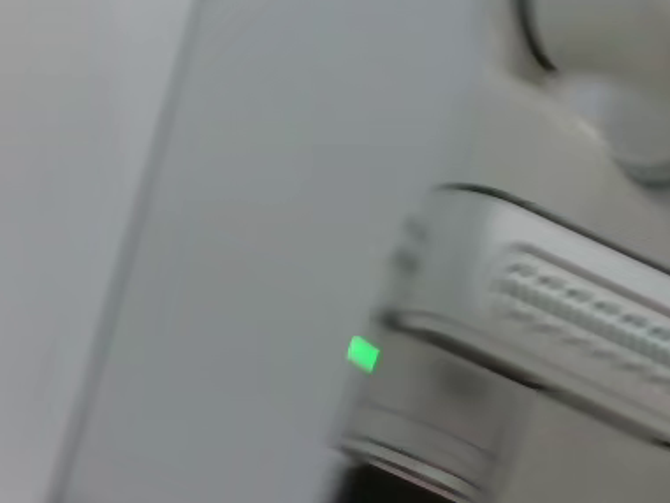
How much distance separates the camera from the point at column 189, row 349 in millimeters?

979 mm

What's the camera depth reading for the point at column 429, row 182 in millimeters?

947 mm

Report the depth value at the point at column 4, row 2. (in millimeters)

700 mm

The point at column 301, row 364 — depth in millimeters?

964 mm

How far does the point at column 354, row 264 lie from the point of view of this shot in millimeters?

956 mm

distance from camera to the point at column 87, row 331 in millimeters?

942 mm

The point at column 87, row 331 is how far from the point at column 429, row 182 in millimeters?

330 mm

